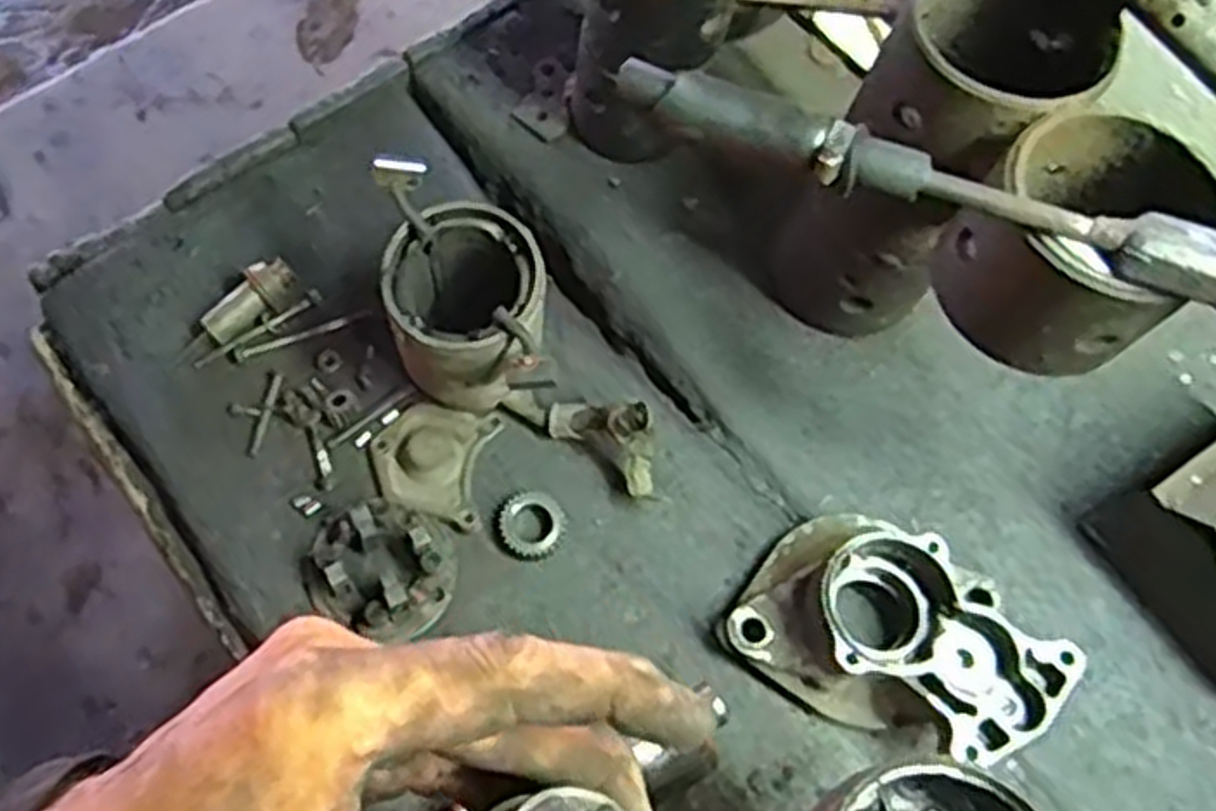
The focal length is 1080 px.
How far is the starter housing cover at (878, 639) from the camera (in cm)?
54.0
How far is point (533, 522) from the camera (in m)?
0.589
